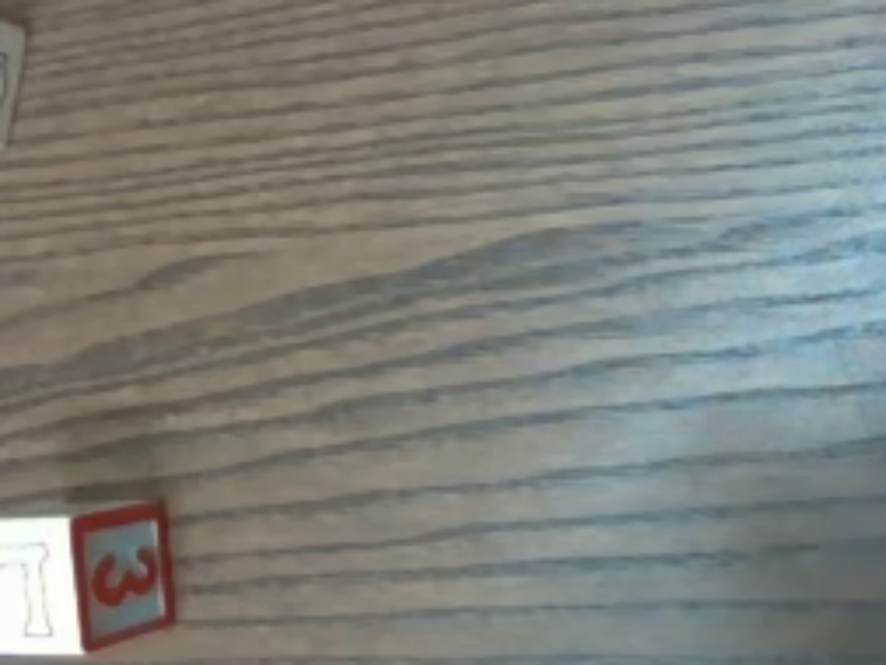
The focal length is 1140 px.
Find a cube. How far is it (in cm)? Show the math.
Position in the image: (71, 575)
Edges: (61, 514), (75, 654)
Apparent span = √((75 - 61)² + (654 - 514)²) = 141 px
Real span ≈ 2.9 cm
Distance from the camera = focal length · real span / apparent span = 1140 · 2.9 / 141 = 23.4 cm
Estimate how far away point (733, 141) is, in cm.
21.3
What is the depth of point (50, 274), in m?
0.267
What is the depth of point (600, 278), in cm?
22.4
